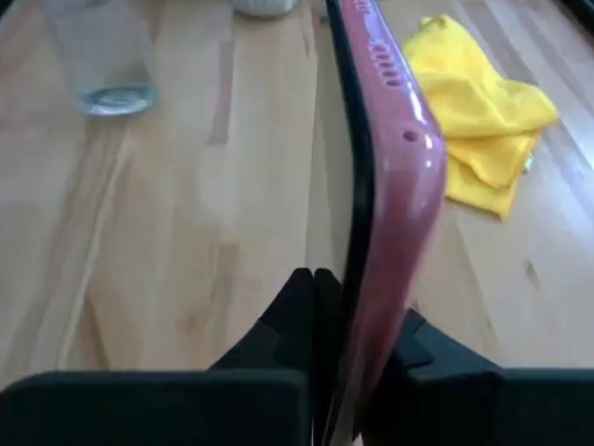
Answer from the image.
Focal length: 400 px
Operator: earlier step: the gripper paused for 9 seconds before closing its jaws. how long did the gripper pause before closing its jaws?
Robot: it paused for 9 seconds.
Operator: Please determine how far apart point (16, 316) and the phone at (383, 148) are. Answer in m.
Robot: 0.305 meters.
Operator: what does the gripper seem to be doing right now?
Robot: it seems to be holding up a phone in a pinkish-red case over the table.
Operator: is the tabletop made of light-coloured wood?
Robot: yes, the tabletop is light-coloured wood.
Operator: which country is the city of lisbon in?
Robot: lisbon is in portugal.
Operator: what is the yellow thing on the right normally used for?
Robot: it's normally used for wiping and cleaning surfaces.
